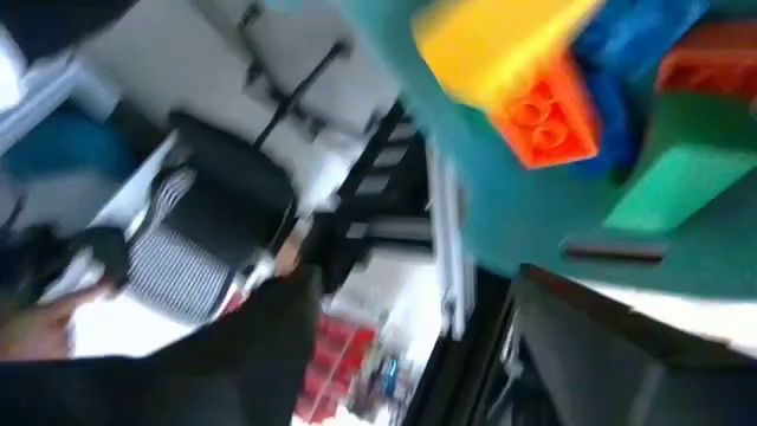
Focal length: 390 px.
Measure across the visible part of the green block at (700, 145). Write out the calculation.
True size ≈ 5.6 cm
Edge pixels: (666, 229), (721, 97)
Size in pixels = √((721 - 666)² + (229 - 97)²) = 143 px
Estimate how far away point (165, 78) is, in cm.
202.0
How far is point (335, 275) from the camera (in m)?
0.46
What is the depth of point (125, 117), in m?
2.57
